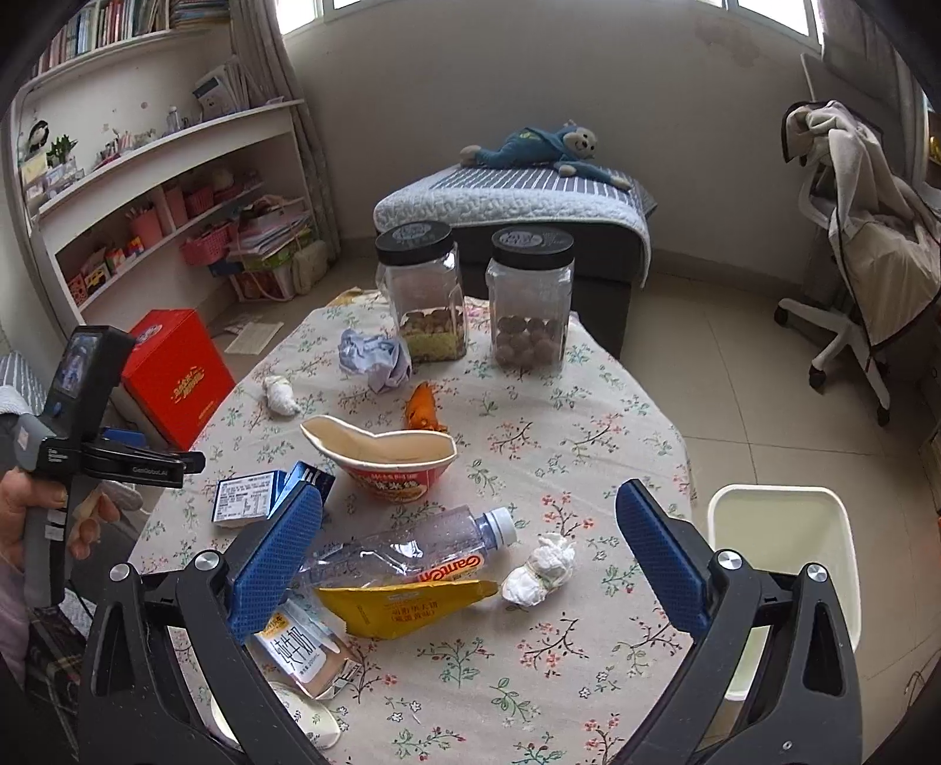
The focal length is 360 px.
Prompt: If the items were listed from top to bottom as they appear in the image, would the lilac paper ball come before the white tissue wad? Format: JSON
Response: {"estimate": "yes"}

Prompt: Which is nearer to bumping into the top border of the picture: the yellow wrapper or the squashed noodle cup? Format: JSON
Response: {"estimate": "the squashed noodle cup"}

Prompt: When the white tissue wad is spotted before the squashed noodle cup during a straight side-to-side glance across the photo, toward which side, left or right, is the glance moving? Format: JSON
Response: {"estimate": "left"}

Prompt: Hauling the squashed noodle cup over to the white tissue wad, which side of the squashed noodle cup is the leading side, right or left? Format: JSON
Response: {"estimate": "right"}

